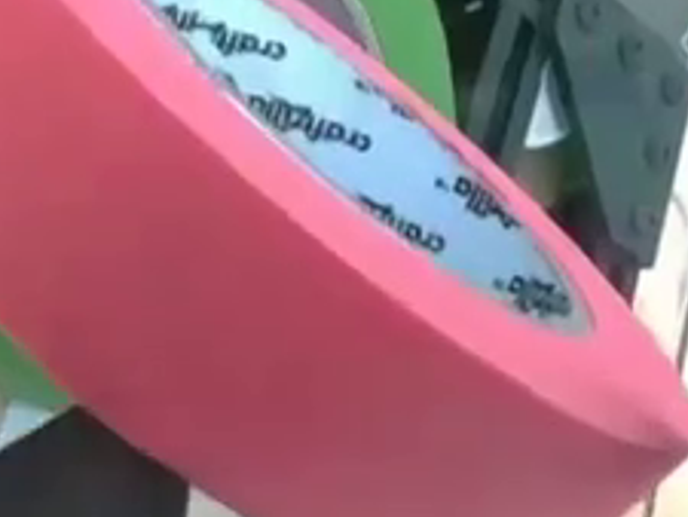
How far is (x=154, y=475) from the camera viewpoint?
0.289 feet

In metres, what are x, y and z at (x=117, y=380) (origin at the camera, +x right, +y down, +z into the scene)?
(-0.019, 0.010, 0.087)

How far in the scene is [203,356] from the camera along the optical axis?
8.5 cm

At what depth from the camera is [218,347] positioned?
0.09 metres

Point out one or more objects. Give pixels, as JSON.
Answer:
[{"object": "red-pink tape", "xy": [264, 191]}]

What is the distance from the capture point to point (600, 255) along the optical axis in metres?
0.26

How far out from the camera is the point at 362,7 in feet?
0.66

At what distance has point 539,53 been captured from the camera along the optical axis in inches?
9.78

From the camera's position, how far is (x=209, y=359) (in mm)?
85

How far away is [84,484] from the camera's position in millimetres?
76
